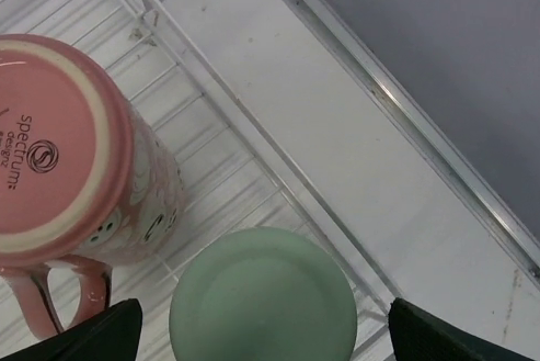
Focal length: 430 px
**Question:** Which one, the light green cup @ [263, 311] or the pale pink cup @ [36, 172], is not the leftmost of the two?
**Answer:** the light green cup

**Question:** Suppose a coordinate system puts the light green cup @ [263, 311] at a higher x than the pale pink cup @ [36, 172]. Toward which image side, left or right, does x increase?
**Answer:** right

